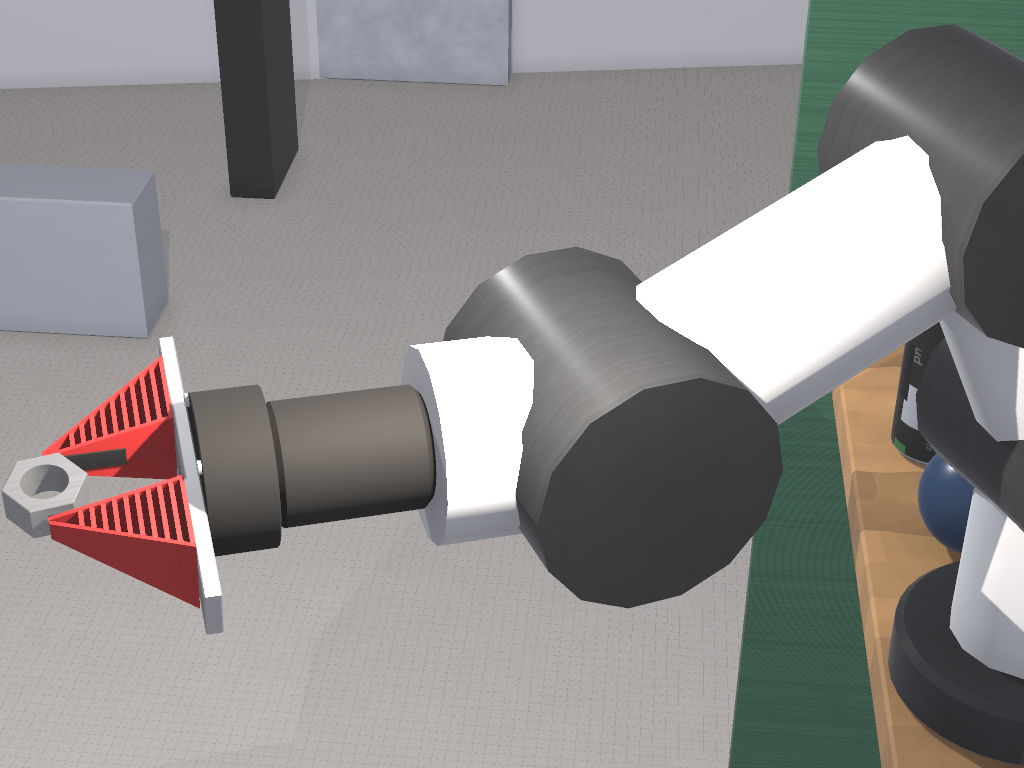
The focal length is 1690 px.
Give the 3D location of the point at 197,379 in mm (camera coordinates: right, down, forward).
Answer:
(-510, -7, 2742)

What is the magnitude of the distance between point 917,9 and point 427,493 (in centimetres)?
89.3

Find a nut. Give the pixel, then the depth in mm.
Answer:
(41, 480), 601 mm

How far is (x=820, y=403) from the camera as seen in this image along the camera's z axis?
1559 mm

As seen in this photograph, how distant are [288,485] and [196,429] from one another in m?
0.038

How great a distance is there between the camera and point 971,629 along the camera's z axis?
2.715 ft

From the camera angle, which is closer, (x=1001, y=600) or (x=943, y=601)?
(x=1001, y=600)

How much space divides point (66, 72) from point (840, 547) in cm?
264.8

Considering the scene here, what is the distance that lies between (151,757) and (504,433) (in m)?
1.540

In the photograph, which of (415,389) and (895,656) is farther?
(895,656)

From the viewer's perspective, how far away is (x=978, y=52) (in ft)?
2.236

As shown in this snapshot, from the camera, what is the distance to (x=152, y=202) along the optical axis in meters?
2.827

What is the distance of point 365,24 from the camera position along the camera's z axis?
12.369ft

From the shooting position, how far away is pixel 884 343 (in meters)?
0.651

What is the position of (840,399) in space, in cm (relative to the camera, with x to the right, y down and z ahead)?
(21.5, 1.0, 110.8)

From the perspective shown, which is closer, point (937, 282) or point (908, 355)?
point (937, 282)

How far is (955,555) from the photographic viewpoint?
95.9cm

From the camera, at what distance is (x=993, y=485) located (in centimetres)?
77.1
